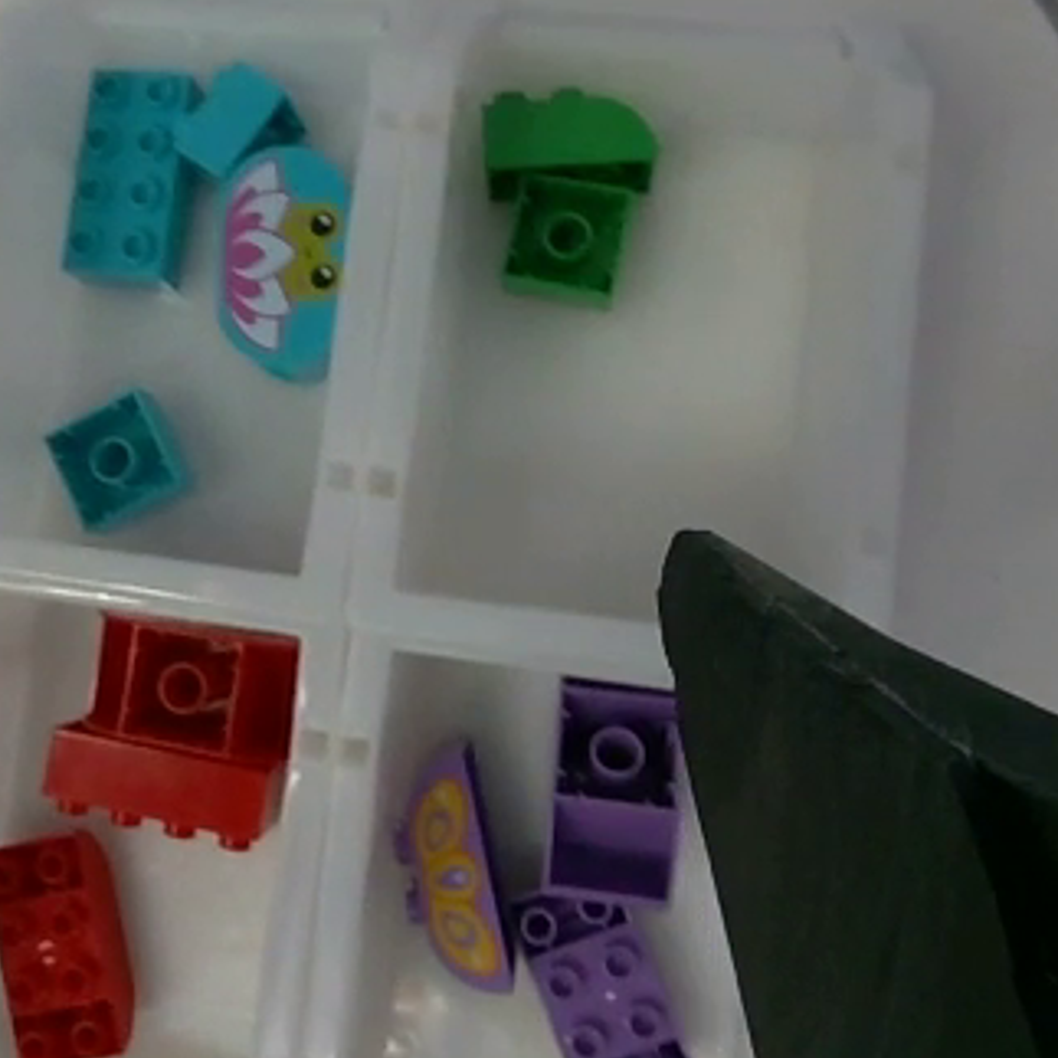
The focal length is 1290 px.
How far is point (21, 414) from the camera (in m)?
0.37
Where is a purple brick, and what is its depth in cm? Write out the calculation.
Position in the image: (443, 846)
Edges: (426, 765), (472, 983)
Span in the image = √((472 - 426)² + (983 - 765)²) = 223 px
Actual span ≈ 5.7 cm
Depth = focal length × actual span / span in the image = 1290 × 5.7 / 223 = 33.0 cm
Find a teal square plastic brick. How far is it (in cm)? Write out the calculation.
Position in the image: (116, 456)
Edges: (68, 487), (173, 434)
Span in the image = √((173 - 68)² + (487 - 434)²) = 118 px
Actual span ≈ 3.5 cm
Depth = focal length × actual span / span in the image = 1290 × 3.5 / 118 = 38.3 cm
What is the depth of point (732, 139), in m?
0.37
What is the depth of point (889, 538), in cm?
28.5
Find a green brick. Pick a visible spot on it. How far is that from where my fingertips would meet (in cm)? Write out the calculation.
Where the fingertips would meet: pixel (298, 559), depth ≈ 14.9 cm
Green brick: pixel (574, 135), depth ≈ 35.1 cm
Ahead = object depth - fingertip depth = 35.1 - 14.9 = 20.2 cm
Right of the fingertips ≈ 6.8 cm
Down from the fingertips ≈ -9.1 cm
Distance = √(ahead² + right² + down²) = √(20.2² + 6.8² + (-9.1)²) = 23.2 cm
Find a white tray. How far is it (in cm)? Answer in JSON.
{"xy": [781, 289], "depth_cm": 36.9}
